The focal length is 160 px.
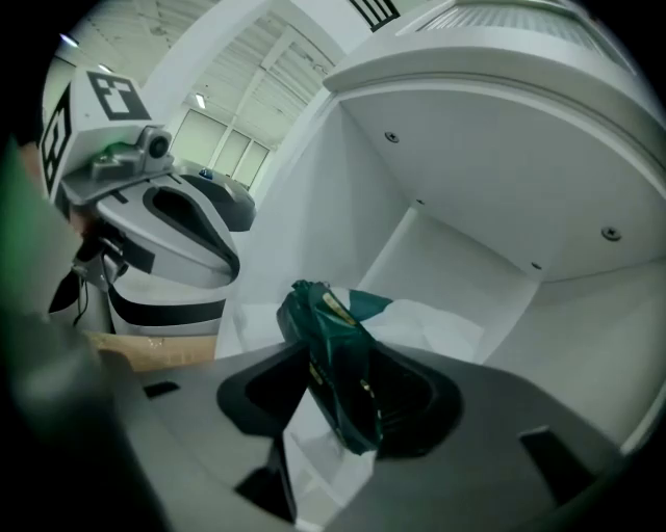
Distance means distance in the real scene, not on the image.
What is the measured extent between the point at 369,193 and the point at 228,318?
24.6cm

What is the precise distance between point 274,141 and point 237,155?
1.382 m

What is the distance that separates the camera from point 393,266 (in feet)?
0.947

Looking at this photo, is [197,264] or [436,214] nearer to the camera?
[197,264]

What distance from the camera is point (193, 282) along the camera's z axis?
0.083 meters

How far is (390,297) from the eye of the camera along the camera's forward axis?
28.2 centimetres

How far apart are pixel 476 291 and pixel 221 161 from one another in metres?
6.632

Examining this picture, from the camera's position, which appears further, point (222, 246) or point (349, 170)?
point (349, 170)

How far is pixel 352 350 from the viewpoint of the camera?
10.0cm

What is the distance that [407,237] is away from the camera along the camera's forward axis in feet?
0.915

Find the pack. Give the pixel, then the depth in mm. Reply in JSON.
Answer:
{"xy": [333, 363], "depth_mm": 99}

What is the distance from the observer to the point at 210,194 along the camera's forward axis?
0.352m

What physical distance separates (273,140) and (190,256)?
6.182 metres

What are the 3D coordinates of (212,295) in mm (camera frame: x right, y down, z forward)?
(-442, 115, 476)

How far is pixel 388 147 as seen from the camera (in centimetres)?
13.4

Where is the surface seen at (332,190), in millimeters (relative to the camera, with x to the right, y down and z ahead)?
(-3, -77, 156)

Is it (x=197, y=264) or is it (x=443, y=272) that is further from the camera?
(x=443, y=272)

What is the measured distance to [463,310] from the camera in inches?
7.83
